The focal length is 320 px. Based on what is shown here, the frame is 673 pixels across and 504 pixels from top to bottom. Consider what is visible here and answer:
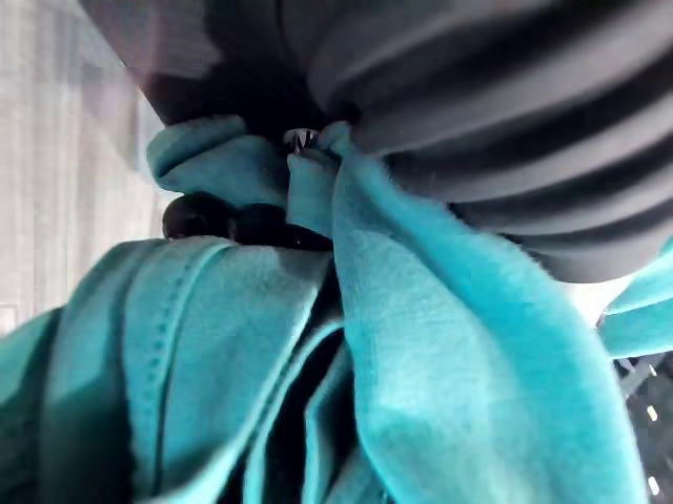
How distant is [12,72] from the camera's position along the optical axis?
436 millimetres

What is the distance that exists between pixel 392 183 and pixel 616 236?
0.04m

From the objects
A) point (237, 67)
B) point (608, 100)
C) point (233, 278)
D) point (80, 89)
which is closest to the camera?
point (608, 100)

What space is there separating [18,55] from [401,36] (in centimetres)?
66.4

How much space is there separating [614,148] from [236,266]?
0.06 metres

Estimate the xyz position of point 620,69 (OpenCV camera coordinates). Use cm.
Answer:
(3.2, -2.2, 3.6)

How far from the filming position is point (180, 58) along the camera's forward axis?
101mm

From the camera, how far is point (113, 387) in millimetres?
58

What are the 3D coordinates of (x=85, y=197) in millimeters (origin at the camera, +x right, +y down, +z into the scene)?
(-472, -119, 579)

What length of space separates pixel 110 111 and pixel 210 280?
0.67m

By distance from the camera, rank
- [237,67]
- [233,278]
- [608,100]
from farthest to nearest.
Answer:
[237,67]
[233,278]
[608,100]

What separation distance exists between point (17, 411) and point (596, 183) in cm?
10.0

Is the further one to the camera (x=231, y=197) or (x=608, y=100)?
(x=231, y=197)

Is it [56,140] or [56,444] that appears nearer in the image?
[56,444]

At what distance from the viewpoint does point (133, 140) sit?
591 mm

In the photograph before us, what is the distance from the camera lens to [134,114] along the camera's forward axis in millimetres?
572

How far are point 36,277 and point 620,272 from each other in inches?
31.84

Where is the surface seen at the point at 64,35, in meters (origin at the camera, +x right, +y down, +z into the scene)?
(-0.413, -0.337, 0.458)

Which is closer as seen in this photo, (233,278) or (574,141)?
(574,141)

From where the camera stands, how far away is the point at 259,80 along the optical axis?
0.315 ft

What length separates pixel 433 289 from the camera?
0.06 metres

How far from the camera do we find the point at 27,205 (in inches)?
20.55

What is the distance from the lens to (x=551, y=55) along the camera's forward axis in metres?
0.04
